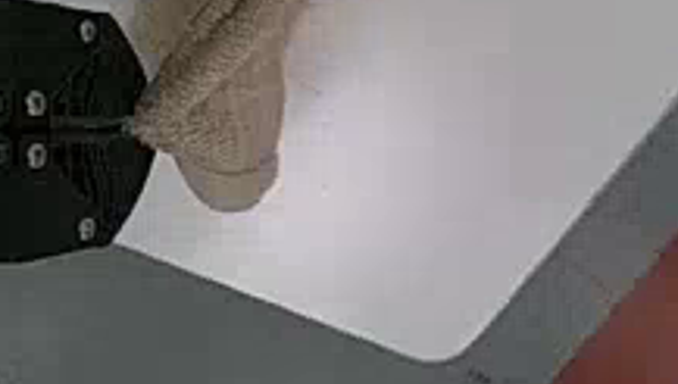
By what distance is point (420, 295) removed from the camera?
0.52 meters

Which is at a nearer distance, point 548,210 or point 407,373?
point 548,210

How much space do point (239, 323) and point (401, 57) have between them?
4.070ft

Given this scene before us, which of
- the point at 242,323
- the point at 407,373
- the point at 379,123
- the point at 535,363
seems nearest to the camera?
the point at 379,123

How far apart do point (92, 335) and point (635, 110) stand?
1227 millimetres

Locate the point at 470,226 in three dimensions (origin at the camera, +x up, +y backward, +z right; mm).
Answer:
(-25, -502, 98)

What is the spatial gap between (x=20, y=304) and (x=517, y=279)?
3.568 ft

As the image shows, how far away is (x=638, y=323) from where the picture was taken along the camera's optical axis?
2247 mm

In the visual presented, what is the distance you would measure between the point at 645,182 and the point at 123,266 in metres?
1.39

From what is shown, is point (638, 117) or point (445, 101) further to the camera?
point (638, 117)

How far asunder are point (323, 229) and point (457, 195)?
10.1 cm

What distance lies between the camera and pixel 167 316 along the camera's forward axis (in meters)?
1.48

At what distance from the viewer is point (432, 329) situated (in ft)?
1.79

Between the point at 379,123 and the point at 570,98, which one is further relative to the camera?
the point at 570,98

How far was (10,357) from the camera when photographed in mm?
1390

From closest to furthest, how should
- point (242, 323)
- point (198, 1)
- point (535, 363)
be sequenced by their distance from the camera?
point (198, 1) → point (242, 323) → point (535, 363)

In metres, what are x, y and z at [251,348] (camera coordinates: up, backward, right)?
(-0.354, -1.614, -0.197)

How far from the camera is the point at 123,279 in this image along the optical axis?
139.1cm

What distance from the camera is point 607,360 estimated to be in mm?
2290

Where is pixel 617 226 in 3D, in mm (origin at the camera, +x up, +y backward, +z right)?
(-99, -1930, 805)

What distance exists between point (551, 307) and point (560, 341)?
18.4 centimetres

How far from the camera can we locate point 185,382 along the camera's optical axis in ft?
5.24

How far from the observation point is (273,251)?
446mm
